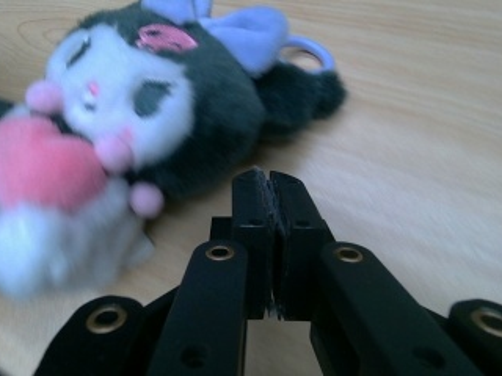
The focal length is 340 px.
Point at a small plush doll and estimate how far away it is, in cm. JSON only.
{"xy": [171, 83], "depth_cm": 8.1}
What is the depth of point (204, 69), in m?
0.09
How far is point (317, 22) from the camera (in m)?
0.16
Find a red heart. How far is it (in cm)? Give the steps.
Pixel: (44, 171)
Edges: (39, 203), (45, 119)
Size in pixels = √((45 − 39)² + (203 − 119)²) = 84 px
True size ≈ 2.1 cm
Depth = focal length × true size ÷ size in pixels = 340 × 2.1 ÷ 84 = 8.5 cm
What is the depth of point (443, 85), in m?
0.13
